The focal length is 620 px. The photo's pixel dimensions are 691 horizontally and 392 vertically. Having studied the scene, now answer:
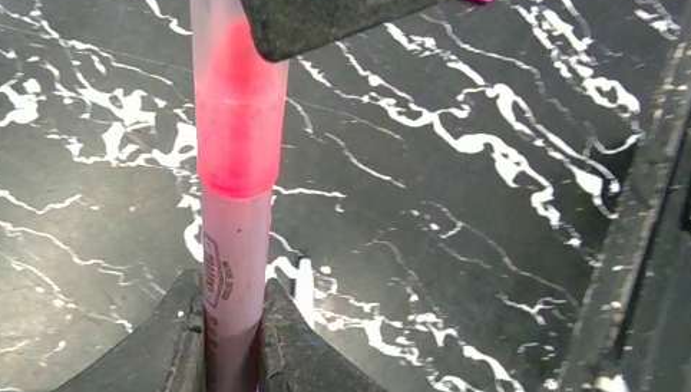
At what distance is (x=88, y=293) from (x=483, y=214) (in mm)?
227

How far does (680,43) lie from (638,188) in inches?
5.69

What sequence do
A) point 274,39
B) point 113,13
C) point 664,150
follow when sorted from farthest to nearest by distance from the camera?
1. point 664,150
2. point 113,13
3. point 274,39

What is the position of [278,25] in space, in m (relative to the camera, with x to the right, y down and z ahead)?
(-0.007, -0.018, 0.066)

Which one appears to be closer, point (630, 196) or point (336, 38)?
point (336, 38)

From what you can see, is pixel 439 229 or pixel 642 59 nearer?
pixel 439 229

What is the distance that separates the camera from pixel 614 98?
1.511 feet

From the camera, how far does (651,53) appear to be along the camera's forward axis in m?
0.495

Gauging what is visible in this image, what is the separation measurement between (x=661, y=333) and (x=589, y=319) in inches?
2.14

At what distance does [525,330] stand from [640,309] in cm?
9.1

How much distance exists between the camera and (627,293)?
40.7 centimetres

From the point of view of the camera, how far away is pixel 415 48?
15.76 inches

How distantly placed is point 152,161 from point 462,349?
0.190m

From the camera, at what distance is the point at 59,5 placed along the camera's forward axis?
12.09 inches

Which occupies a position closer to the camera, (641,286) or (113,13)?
(113,13)

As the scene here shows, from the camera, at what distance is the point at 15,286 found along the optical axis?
0.253 meters

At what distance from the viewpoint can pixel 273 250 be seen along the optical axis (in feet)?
1.023

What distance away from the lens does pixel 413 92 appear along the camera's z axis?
1.270 feet

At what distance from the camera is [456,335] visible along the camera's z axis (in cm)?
34.2

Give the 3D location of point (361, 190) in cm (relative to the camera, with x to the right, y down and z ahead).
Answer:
(0.8, -0.3, 34.8)

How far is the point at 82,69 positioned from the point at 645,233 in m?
0.358

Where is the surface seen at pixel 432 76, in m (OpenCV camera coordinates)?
(0.051, -0.073, 0.397)

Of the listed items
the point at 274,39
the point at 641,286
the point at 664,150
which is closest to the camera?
the point at 274,39
